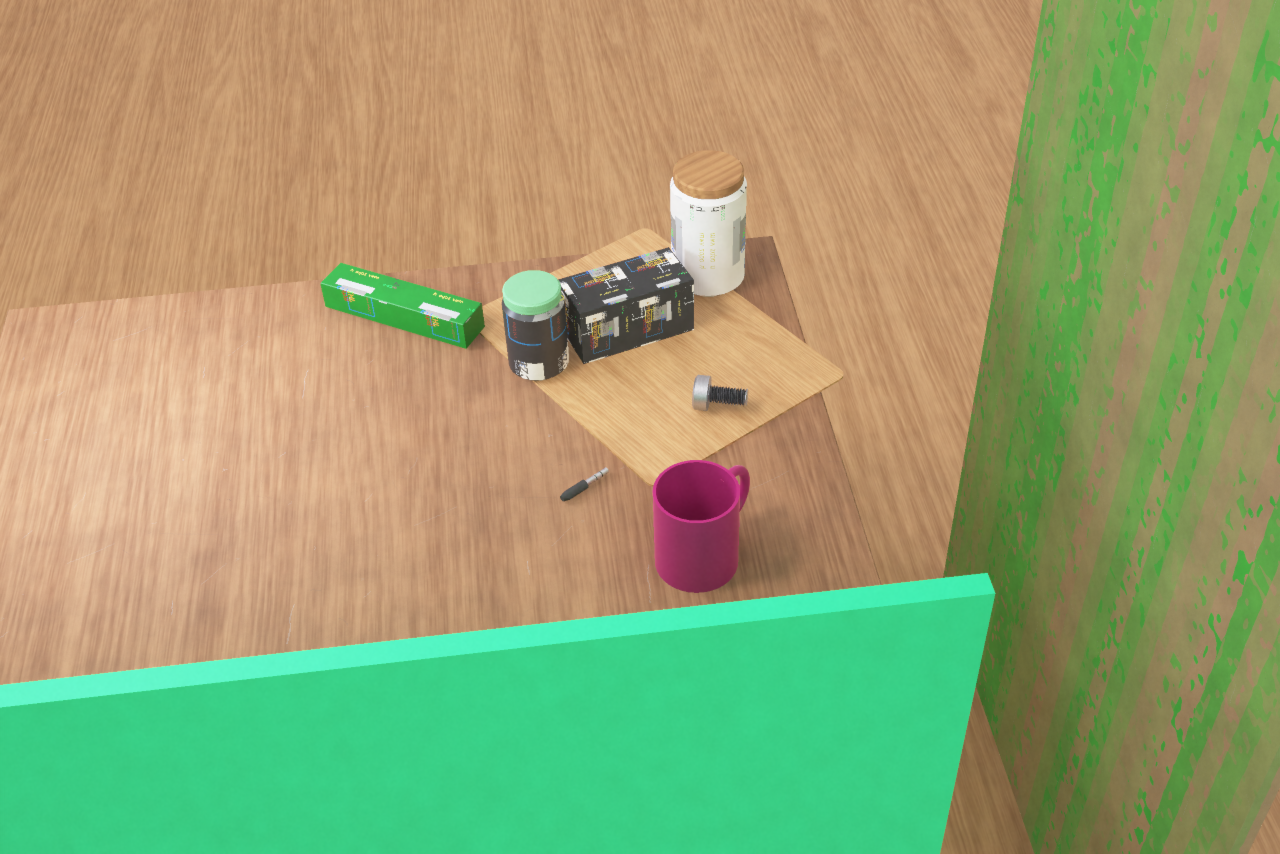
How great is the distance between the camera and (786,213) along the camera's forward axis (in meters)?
3.104

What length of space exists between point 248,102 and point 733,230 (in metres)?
2.137

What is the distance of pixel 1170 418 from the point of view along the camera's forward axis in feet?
4.740

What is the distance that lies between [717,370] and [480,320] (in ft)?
0.914

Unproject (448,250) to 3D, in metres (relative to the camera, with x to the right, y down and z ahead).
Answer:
(-0.392, -0.361, 3.045)

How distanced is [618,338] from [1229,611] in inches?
27.17

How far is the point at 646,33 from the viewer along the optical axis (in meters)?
3.662

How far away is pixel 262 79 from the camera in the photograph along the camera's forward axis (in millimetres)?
3554

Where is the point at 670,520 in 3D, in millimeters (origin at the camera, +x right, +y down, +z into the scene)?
(28, 86, 1365)

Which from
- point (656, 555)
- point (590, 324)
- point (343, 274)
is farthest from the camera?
point (343, 274)

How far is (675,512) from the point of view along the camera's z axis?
4.764ft

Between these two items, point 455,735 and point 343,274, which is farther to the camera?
point 343,274

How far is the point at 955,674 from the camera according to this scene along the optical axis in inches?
45.69

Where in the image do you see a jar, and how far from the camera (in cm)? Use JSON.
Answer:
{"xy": [535, 325], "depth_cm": 158.3}

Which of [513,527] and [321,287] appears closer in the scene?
[513,527]

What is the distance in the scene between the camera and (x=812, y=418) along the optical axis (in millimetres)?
1593

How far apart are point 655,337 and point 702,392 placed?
13.3cm

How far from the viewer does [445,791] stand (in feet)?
3.889

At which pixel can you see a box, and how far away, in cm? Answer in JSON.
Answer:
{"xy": [628, 304], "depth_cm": 163.2}
